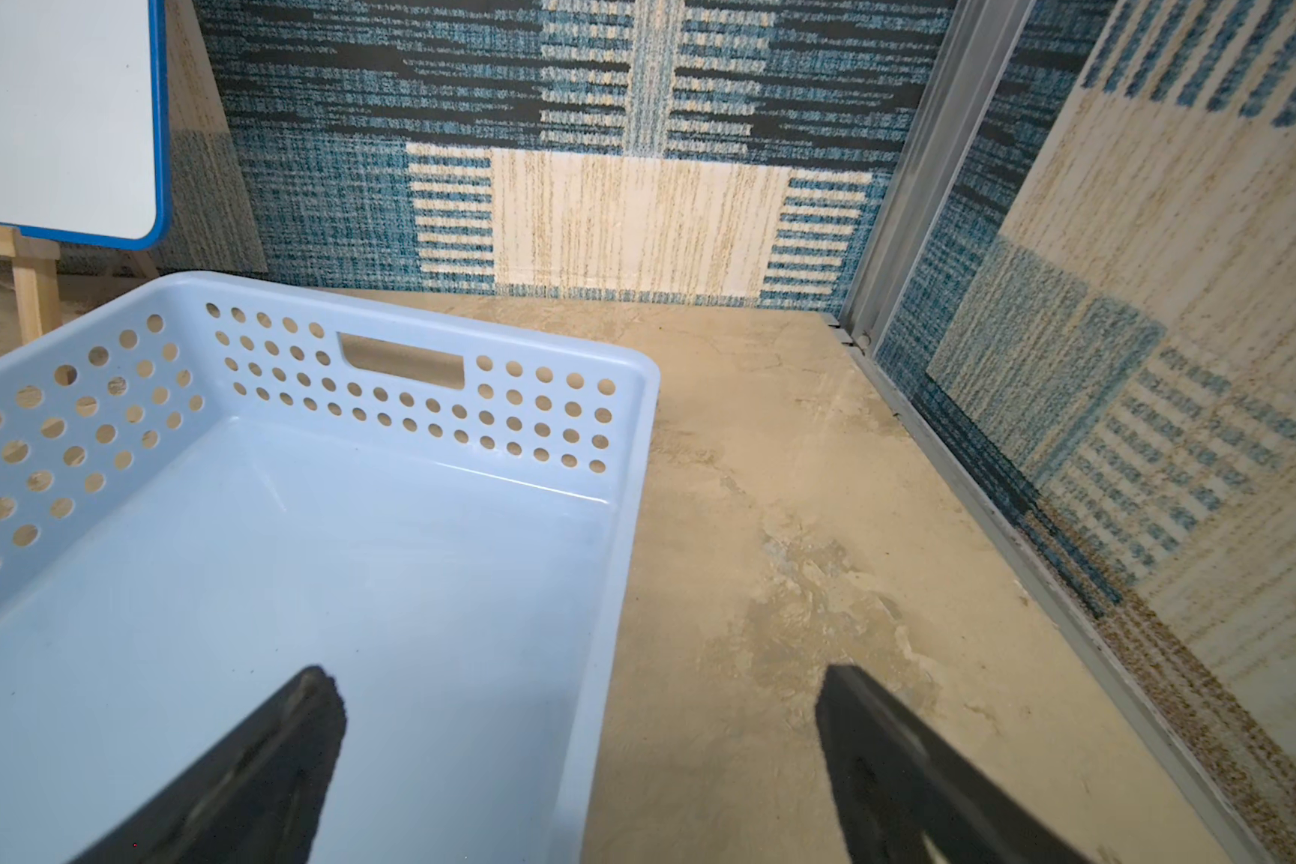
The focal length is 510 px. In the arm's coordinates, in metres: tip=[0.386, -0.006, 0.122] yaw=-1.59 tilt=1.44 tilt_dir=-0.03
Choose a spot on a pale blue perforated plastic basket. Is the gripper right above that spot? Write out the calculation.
Pale blue perforated plastic basket: at (176, 509)
Going straight down, the gripper lands at: (576, 765)
Offset right in the image: about -0.197 m
Offset up in the image: about 0.129 m
Image right, in the arm's axes = (cos(yaw), sin(yaw)) = (cos(-1.59), sin(-1.59)) = (-0.019, -1.000)
Image up, in the arm's axes = (-sin(yaw), cos(yaw)) = (1.000, -0.019)
Move = offset right * image right + offset up * image up = -0.197 * (-0.019, -1.000) + 0.129 * (1.000, -0.019) = (0.133, 0.195) m
Target = tip + move = (0.386, -0.006) + (0.133, 0.195) = (0.519, 0.189) m
Length of the move = sqrt(0.133^2 + 0.195^2) = 0.236 m
Lined up (within 0.02 m)? 0.236 >= 0.02, so no
